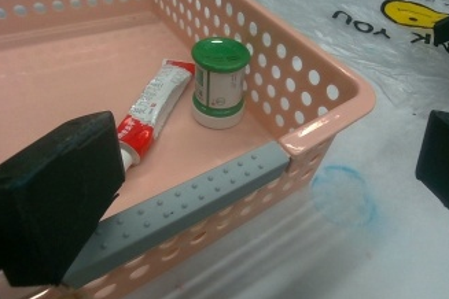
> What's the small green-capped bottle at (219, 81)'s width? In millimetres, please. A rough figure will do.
34
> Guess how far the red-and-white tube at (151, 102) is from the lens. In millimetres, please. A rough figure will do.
213
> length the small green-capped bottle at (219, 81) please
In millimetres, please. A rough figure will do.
64
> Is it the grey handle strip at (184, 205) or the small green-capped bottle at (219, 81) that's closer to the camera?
grey handle strip
